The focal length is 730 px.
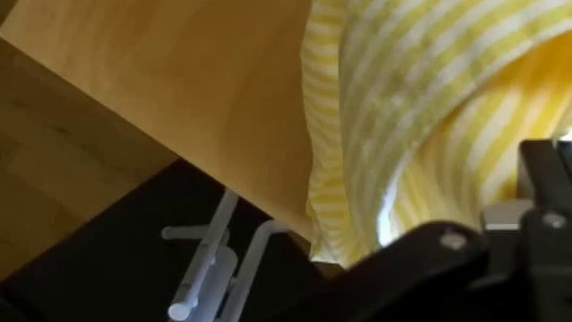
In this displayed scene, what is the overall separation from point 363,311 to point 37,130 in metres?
1.275

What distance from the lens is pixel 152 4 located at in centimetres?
40.3

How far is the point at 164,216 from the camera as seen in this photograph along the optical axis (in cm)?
132.4

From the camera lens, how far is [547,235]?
11.8 centimetres

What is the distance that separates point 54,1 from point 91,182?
947 mm

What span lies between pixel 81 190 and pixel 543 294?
129.8 centimetres

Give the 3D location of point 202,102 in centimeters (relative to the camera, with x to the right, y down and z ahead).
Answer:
(-4.5, -3.3, 42.4)

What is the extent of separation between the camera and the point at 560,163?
5.71 inches

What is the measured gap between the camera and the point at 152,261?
53.64 inches

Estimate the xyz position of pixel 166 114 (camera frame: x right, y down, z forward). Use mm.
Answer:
(-66, -27, 431)

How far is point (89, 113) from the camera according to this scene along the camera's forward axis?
128.0 cm

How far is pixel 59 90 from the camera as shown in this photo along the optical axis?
4.178 ft

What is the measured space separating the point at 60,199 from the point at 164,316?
0.904 ft

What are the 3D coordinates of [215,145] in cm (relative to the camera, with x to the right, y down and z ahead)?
(-3.9, -1.0, 43.5)

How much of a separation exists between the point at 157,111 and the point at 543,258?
0.342 m

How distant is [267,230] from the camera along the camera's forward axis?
96.8 cm

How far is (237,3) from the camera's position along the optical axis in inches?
15.56

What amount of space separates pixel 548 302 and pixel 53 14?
0.370 m
